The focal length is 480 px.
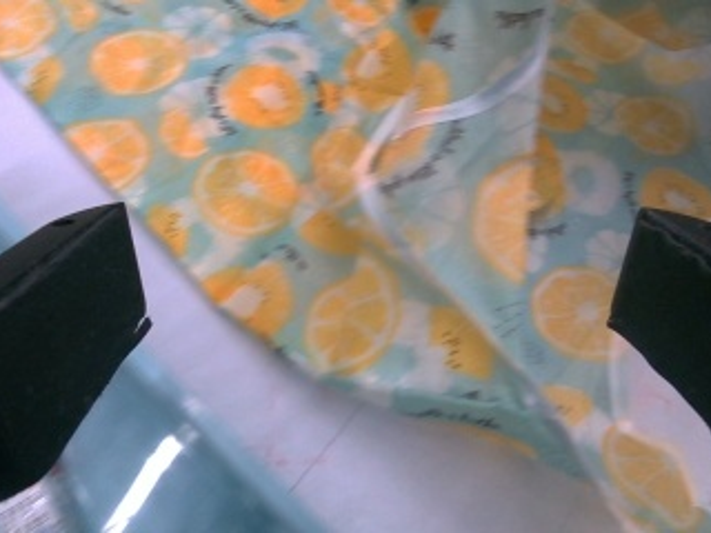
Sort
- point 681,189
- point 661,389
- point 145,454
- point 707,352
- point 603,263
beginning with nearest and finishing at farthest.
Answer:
point 707,352, point 145,454, point 661,389, point 603,263, point 681,189

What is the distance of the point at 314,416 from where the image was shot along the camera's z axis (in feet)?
0.656

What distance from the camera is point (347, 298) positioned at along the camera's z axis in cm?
20.9

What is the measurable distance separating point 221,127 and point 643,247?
229 millimetres

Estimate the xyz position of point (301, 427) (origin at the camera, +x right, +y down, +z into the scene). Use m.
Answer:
(-0.022, 0.066, 0.197)

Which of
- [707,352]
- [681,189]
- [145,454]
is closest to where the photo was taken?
[707,352]

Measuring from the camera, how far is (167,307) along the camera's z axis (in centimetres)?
21.1

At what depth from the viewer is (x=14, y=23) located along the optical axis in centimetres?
26.4

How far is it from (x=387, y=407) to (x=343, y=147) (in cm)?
14.1

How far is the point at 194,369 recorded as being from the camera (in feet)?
0.657

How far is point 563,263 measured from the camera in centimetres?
25.2

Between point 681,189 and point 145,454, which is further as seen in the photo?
point 681,189

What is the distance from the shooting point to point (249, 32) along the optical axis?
29.3cm

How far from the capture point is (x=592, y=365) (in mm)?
224

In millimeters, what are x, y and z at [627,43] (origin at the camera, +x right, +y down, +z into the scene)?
(183, -150, 325)

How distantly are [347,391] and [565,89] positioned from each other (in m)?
0.246

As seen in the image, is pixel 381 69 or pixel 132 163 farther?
pixel 381 69

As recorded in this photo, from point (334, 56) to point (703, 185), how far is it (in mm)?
235

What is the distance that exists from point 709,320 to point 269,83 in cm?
26.0

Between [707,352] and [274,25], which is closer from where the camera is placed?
[707,352]

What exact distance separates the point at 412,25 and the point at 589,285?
0.655 ft

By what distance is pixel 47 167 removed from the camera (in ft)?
0.767

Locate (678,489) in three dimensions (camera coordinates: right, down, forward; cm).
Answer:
(13.6, 9.4, 20.5)
